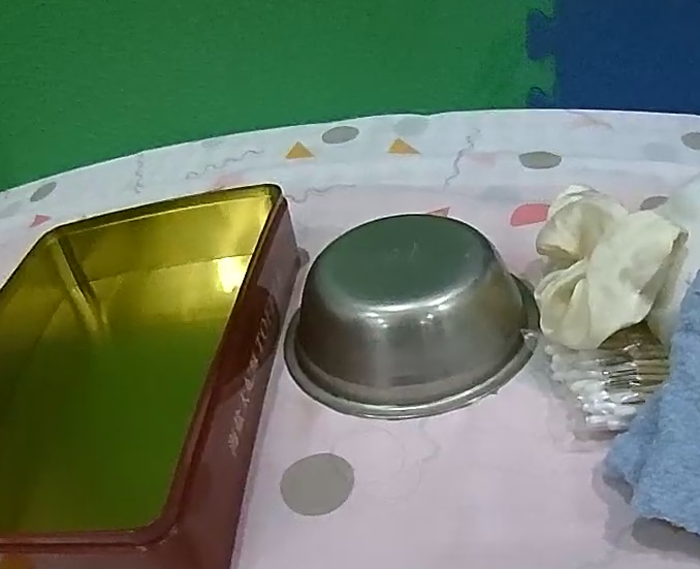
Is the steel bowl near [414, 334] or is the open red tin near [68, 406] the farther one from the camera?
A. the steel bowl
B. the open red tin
B. the open red tin
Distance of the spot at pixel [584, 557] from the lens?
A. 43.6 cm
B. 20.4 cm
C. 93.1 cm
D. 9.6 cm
B. 20.4 cm
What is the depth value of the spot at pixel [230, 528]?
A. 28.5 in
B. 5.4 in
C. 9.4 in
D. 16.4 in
C. 9.4 in
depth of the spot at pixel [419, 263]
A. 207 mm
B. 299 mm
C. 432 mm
B. 299 mm
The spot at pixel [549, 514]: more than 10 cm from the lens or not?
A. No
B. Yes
B. Yes
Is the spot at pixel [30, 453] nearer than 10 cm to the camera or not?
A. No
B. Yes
A. No
